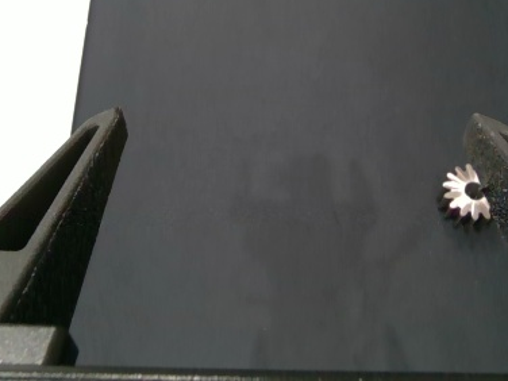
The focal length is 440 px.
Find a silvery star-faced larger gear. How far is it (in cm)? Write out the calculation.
Location: (465, 193)
Opposite edges: (455, 168), (473, 220)
Size in the image = √((473 − 455)² + (220 − 168)²) = 55 px
True size ≈ 4.7 cm
Depth = focal length × true size / size in the image = 440 × 4.7 / 55 = 37.6 cm
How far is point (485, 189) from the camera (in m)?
0.12
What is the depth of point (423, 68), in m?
0.47
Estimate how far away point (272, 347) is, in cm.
36.6
